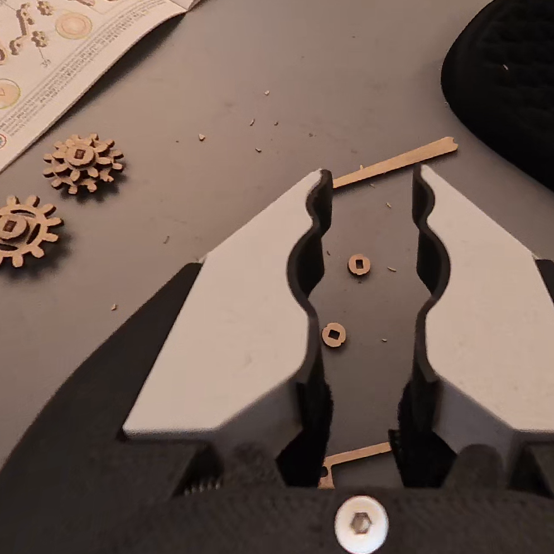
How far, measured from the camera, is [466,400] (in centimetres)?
6.6

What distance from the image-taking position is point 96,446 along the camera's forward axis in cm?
7.3

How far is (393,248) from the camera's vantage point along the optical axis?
7.98 inches

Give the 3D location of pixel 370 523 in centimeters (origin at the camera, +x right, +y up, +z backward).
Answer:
(1.2, -2.8, -5.6)

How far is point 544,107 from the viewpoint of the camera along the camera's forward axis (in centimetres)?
20.5

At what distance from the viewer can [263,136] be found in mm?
217

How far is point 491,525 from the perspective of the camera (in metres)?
0.050

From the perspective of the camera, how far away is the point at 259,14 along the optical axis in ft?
0.785

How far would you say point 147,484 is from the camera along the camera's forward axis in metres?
0.067

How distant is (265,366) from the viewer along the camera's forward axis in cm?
7.7
